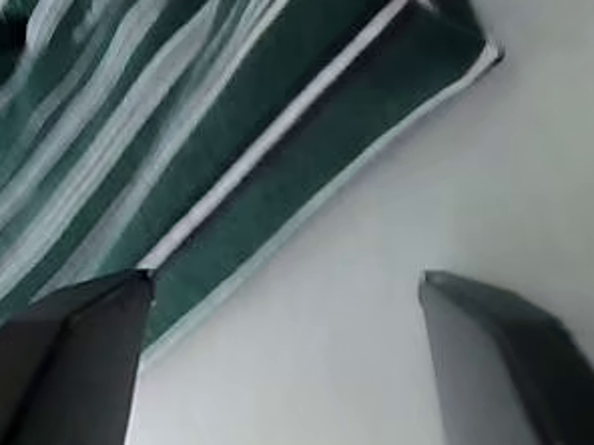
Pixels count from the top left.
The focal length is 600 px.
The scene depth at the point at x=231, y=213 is 13 centimeters.
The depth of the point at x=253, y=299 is 13 centimeters.
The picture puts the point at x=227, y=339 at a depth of 14 centimeters.
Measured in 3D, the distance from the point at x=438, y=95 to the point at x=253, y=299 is 6 centimeters.
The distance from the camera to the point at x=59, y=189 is 20 centimeters.
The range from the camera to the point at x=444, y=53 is 11 centimeters.
